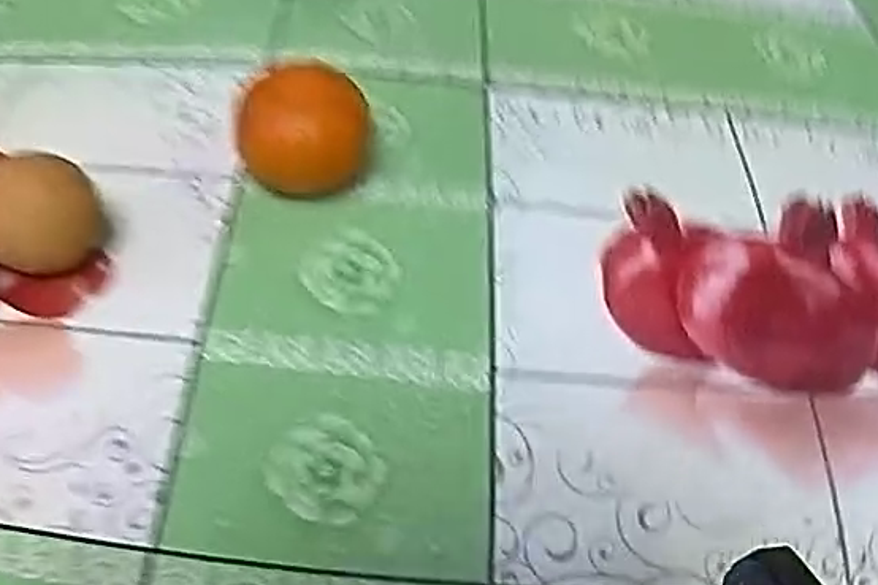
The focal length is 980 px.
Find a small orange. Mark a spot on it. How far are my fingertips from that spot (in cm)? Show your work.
Where the fingertips would meet: pixel (317, 540), depth: about 12.9 cm
Small orange: pixel (303, 114), depth: about 20.9 cm
Forward = object depth - fingertip depth = 20.9 - 12.9 = 8.0 cm
Right of the fingertips: about -0.2 cm
Down from the fingertips: about -7.0 cm
Distance = sqrt(forward^2 + right^2 + down^2) = sqrt(8.0^2 + (-0.2)^2 + (-7.0)^2) = 10.6 cm
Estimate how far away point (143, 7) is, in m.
0.285
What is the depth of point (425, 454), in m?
0.176
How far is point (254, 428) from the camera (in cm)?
18.0
